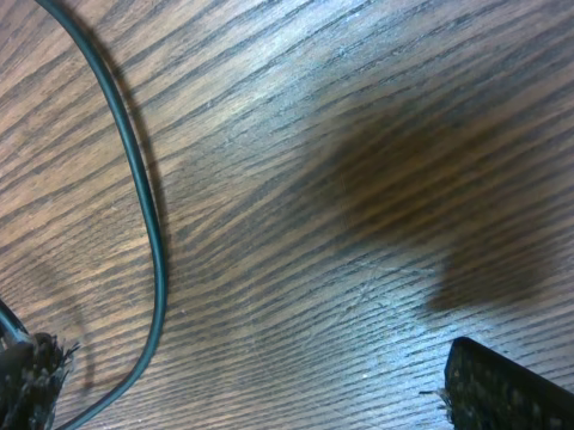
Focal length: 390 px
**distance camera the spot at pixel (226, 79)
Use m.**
0.106 metres

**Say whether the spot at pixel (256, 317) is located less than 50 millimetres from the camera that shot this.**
no

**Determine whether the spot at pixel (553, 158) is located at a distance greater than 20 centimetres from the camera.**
no

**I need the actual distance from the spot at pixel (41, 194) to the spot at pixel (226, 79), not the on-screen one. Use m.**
0.081 metres

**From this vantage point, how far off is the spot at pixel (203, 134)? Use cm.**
11.2 centimetres

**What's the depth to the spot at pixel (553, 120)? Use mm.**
94 millimetres

